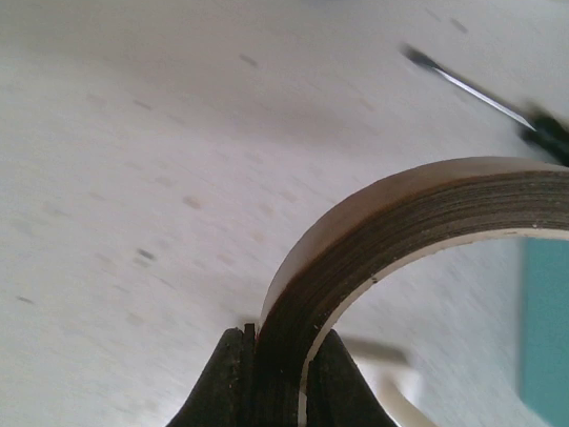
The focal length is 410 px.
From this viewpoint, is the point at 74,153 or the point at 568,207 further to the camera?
the point at 74,153

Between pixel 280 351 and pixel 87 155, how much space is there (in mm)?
206

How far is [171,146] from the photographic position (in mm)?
247

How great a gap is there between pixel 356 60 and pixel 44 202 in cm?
21.1

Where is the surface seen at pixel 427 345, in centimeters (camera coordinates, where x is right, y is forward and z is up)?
(9.8, 28.2, -9.0)

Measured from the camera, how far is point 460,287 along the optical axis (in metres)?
0.29

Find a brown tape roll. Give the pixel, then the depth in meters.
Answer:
[412,208], 0.071 meters

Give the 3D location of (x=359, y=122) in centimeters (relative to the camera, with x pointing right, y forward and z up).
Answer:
(4.9, 27.1, 6.0)

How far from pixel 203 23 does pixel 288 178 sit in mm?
109

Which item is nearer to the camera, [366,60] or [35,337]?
[35,337]

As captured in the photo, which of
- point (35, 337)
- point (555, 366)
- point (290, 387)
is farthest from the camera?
point (555, 366)

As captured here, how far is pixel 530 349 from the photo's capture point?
0.28m

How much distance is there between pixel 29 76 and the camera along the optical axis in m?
0.23

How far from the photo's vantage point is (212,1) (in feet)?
0.82

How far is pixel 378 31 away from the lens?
0.893 ft

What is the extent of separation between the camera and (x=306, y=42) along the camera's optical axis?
0.26 metres

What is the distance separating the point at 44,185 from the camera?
0.23m

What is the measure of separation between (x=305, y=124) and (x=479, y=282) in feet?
0.54
